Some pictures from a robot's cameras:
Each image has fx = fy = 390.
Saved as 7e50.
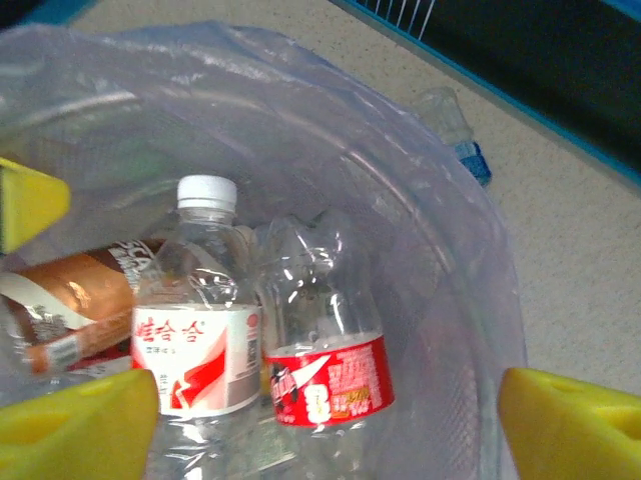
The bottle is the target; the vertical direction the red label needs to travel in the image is up.
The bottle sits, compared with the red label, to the left in the photo.
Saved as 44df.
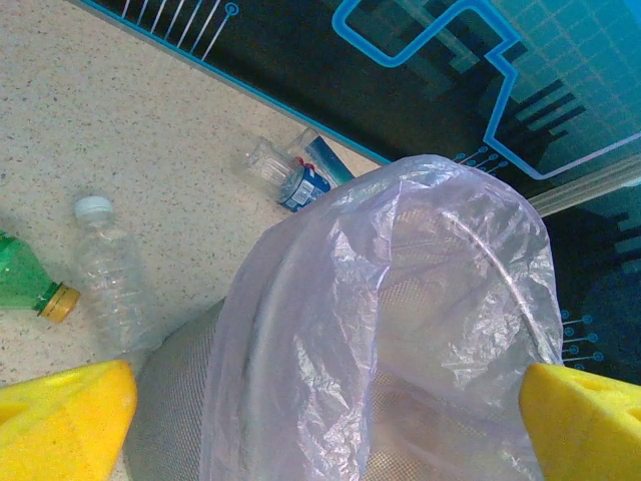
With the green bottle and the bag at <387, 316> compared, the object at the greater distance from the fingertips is the green bottle.
